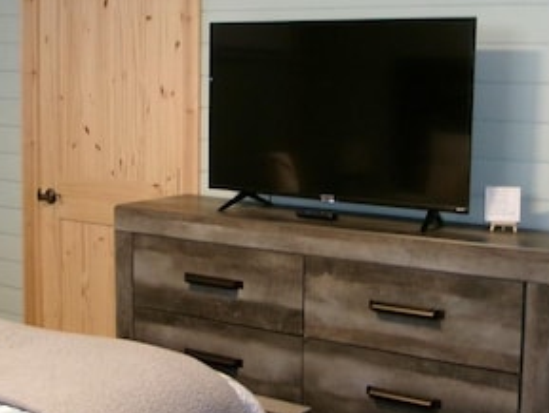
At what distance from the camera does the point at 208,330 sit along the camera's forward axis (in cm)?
313

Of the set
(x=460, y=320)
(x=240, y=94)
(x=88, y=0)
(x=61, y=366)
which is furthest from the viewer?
(x=88, y=0)

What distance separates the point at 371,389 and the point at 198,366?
84 centimetres

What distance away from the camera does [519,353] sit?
2.55 m

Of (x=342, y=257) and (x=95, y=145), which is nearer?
(x=342, y=257)

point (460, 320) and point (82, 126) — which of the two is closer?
point (460, 320)

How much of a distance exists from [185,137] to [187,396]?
1869 mm

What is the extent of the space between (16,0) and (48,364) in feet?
8.42

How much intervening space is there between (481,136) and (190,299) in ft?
3.65

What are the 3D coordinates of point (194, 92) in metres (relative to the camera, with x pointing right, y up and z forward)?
(-0.31, 0.45, 3.68)

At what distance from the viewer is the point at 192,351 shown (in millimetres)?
3173

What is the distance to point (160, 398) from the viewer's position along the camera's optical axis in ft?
6.35

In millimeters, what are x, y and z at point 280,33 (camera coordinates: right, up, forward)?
(21, 582, 3126)

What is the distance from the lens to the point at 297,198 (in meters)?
3.27

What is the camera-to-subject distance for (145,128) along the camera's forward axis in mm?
3883

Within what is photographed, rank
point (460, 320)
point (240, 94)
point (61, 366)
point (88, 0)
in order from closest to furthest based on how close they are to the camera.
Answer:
point (61, 366), point (460, 320), point (240, 94), point (88, 0)

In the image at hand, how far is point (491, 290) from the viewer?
257cm

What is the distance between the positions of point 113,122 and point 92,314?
0.85 m

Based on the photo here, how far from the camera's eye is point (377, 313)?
2.77 meters

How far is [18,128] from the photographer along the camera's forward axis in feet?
14.0

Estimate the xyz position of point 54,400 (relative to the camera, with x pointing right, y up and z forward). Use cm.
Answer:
(-43, -38, 186)

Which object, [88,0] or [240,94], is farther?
[88,0]

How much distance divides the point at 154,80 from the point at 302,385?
1.51m
